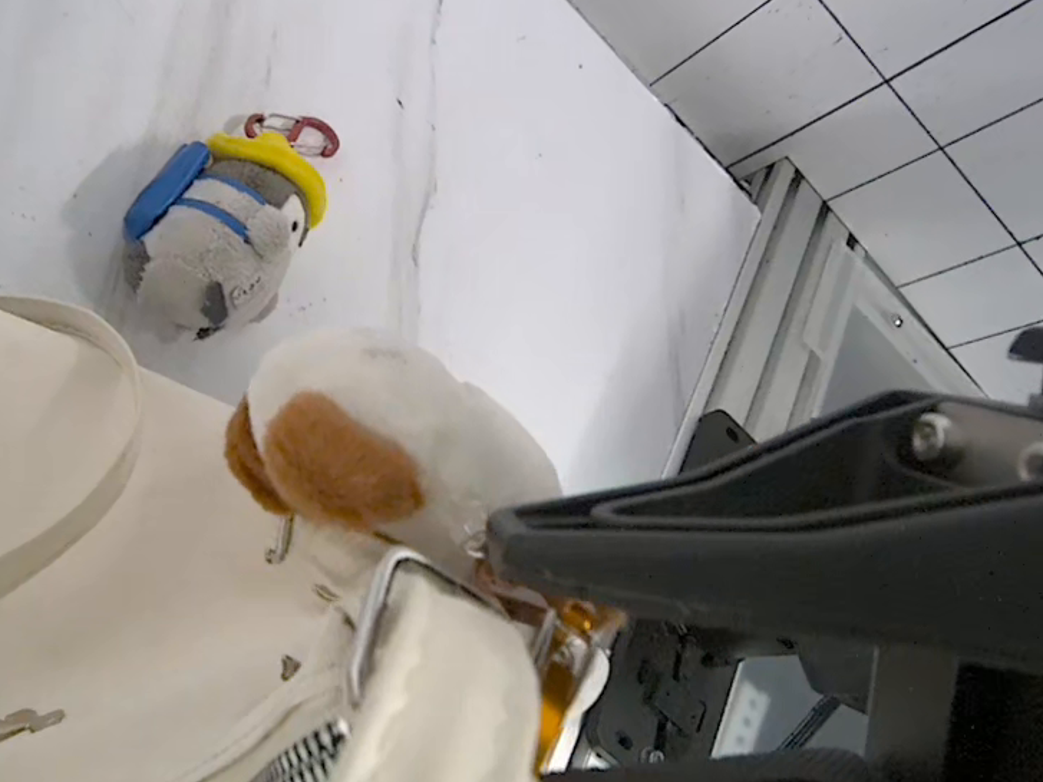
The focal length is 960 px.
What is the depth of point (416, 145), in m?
0.502
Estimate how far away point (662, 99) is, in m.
0.656
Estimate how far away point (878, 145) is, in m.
0.609
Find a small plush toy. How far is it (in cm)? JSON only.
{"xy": [220, 220], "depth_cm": 37.2}
